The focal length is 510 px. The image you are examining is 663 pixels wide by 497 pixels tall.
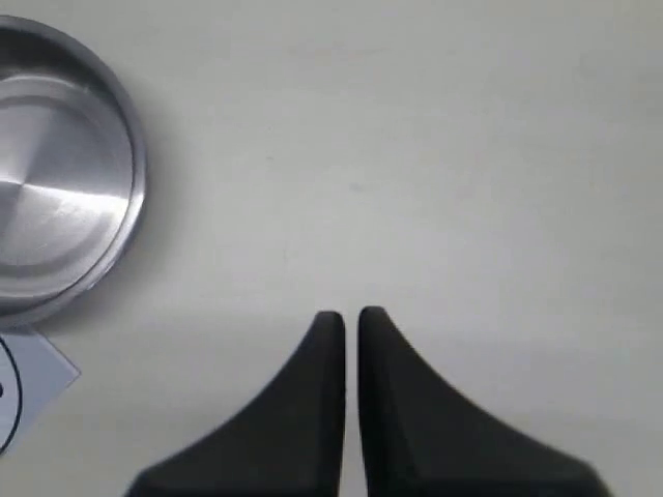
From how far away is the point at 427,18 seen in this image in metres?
0.351

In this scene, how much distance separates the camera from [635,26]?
35.7 cm

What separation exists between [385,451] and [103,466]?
301 millimetres

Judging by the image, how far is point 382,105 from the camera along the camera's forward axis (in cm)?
34.4

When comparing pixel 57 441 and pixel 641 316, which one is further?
pixel 641 316

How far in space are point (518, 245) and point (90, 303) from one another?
0.906 feet

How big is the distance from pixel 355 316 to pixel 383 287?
2.6 cm

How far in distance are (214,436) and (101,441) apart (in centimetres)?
29.4

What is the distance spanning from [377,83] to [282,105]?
0.066 m

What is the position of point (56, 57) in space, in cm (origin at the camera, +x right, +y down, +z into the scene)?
(-16.2, -10.1, 30.5)

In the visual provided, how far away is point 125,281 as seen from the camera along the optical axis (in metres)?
0.324

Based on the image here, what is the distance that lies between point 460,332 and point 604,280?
0.102m

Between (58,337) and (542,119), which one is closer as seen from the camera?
(58,337)

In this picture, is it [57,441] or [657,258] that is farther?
[657,258]

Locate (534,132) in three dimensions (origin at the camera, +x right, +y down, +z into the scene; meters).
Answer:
(0.137, -0.065, 0.346)

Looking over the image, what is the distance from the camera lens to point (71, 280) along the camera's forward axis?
31.8cm

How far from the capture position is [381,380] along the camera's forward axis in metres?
0.083

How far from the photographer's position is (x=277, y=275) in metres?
0.328

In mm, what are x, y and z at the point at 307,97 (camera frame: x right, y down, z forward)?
(-16, -87, 342)

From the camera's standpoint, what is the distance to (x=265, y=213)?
1.090 ft

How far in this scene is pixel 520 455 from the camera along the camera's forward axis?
0.059 meters
